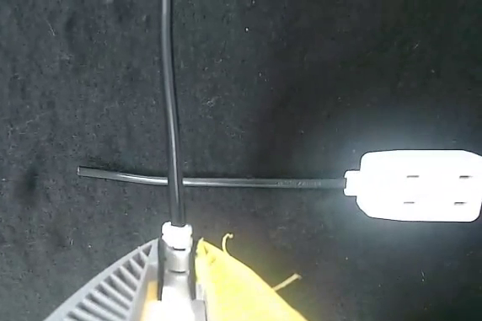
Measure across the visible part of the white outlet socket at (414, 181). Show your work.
Physical size ≈ 3.4 cm
Opposite edges: (414, 150), (414, 221)
Size in the image = 221 − 150 = 71 px
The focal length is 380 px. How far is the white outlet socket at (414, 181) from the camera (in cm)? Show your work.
Depth = focal length × physical size / size in the image = 380 × 3.4 / 71 = 18.2 cm
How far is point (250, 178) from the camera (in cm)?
19.4
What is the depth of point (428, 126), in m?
0.18
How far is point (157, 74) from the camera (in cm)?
18.4
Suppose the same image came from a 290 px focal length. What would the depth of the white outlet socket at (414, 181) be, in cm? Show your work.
Depth = focal length × physical size / size in the image = 290 × 3.4 / 71 = 13.9 cm
